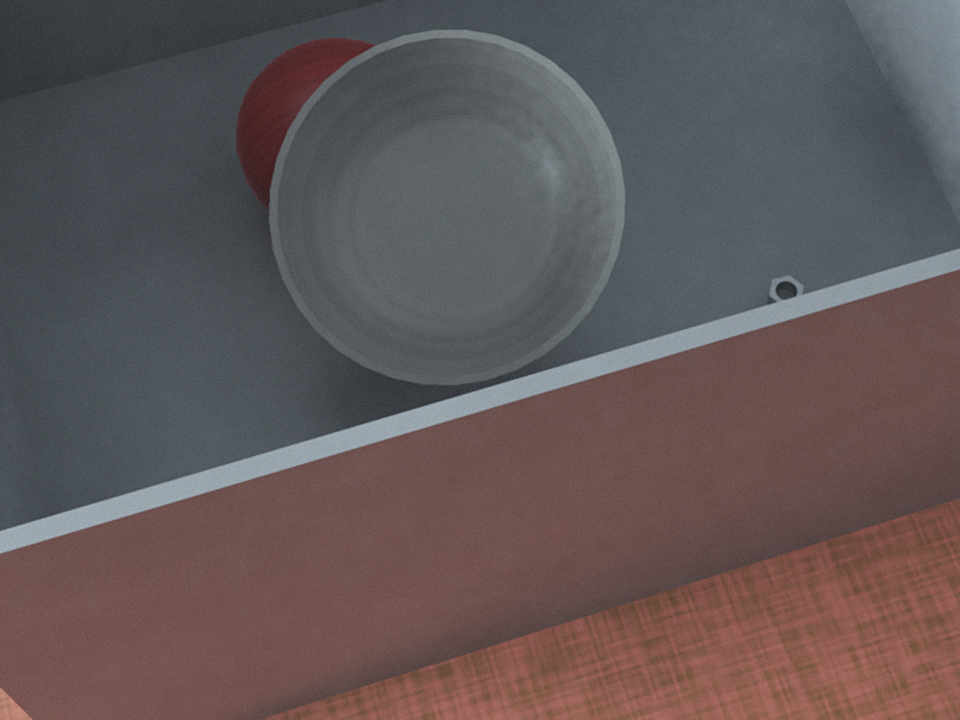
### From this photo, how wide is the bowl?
About 12.9 centimetres

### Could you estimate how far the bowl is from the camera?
About 63.8 centimetres

